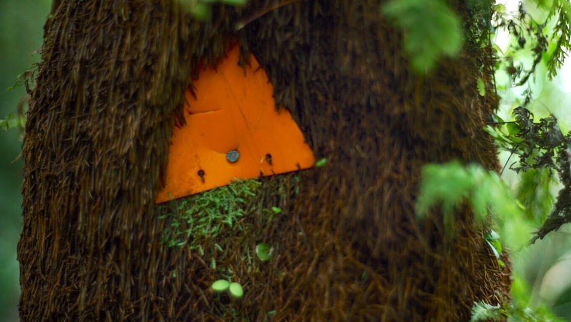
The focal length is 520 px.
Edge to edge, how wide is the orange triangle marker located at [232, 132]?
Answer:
Looks like 11.1 cm.
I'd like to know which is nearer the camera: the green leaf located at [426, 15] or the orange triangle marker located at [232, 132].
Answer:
The closer one is the green leaf.
